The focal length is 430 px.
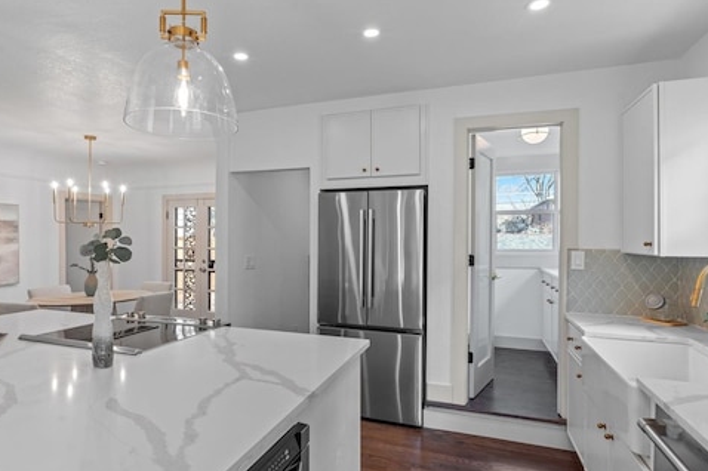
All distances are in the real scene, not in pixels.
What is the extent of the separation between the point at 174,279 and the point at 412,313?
4.86m

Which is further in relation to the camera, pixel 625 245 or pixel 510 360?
pixel 510 360

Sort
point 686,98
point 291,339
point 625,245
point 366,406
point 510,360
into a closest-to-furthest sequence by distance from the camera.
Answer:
point 291,339
point 686,98
point 625,245
point 366,406
point 510,360

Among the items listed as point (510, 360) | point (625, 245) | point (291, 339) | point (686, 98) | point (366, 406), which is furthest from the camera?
point (510, 360)

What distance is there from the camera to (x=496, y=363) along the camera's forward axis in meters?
4.57

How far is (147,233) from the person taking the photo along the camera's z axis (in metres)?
6.81

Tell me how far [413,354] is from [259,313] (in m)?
1.76

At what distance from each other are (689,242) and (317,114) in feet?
8.68

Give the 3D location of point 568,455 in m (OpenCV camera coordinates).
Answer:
(1.37, 1.42, 2.89)

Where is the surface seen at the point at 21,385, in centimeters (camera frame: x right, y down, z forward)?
(-106, 48, 128)

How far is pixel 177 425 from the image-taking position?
1.03 m

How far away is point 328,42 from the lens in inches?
98.4

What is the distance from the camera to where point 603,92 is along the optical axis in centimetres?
302

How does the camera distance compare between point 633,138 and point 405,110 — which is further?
point 405,110

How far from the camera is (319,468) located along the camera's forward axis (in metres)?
1.55

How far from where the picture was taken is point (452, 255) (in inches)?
130

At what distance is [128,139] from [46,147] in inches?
46.8

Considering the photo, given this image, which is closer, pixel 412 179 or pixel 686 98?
pixel 686 98

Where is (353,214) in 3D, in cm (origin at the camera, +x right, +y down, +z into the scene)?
(-2, -17, 343)

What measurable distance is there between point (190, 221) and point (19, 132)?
2.72 metres

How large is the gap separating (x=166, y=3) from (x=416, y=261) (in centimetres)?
228

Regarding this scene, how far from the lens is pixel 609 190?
302cm

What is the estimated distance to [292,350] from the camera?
5.87 ft
